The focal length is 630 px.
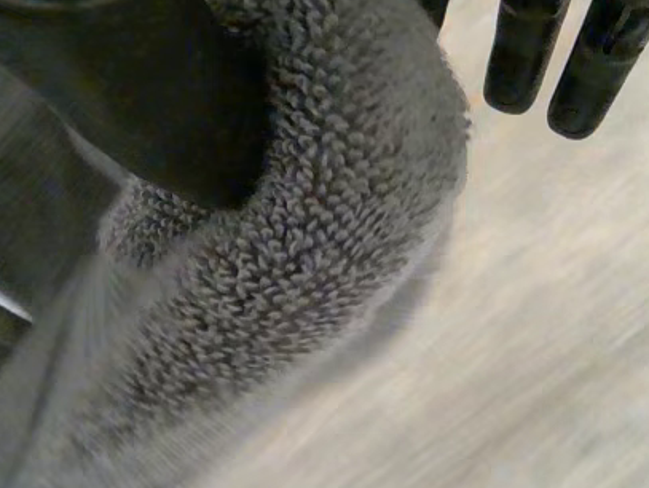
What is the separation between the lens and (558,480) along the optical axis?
58.1 cm

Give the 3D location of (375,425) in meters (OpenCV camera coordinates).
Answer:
(0.055, 0.195, 0.669)

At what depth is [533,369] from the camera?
63.9 centimetres

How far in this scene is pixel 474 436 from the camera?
62.8 centimetres

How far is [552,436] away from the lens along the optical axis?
1.976 feet

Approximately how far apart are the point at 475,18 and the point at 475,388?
0.509 meters

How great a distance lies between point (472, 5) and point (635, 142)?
30.7 cm

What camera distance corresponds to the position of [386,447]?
0.653m

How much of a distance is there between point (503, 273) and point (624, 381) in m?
0.169

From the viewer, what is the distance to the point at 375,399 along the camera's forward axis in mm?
683

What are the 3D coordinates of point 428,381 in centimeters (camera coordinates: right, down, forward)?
(11.2, 14.9, 67.1)

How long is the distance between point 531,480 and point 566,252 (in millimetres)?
247

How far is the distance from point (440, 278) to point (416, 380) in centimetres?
12.3

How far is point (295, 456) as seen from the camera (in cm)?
68.3

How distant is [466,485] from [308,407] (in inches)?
7.64

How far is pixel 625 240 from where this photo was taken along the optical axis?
666 mm

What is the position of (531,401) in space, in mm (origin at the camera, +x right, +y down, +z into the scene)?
(210, 159, 625)

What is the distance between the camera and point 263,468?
689mm
